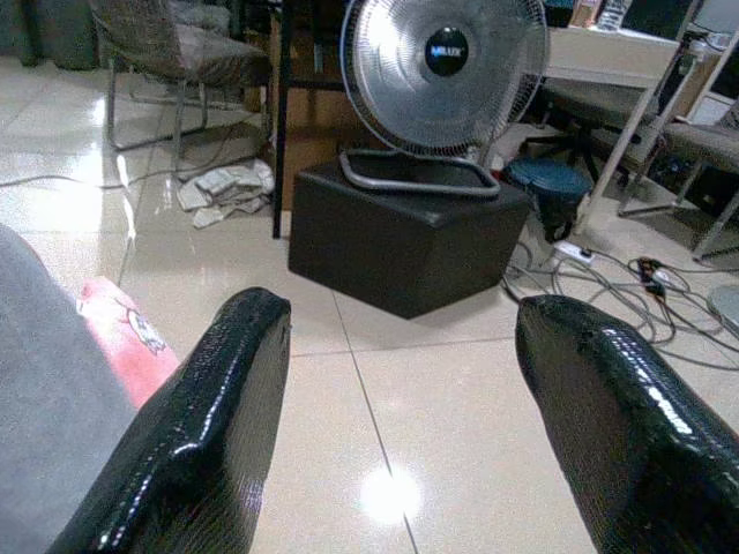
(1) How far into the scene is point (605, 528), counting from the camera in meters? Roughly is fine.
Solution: Around 0.07 m
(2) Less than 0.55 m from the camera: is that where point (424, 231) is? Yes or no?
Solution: No
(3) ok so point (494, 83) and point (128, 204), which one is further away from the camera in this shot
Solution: Point (128, 204)
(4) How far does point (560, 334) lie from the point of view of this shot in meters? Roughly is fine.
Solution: Around 0.08 m
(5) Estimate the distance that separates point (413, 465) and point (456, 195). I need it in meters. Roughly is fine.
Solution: Around 0.60 m
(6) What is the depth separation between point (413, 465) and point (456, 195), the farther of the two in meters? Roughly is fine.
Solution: Around 0.21 m
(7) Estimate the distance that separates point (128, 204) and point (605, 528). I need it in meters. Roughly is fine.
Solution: Around 1.55 m
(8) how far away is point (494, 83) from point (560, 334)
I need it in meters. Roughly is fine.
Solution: Around 1.05 m
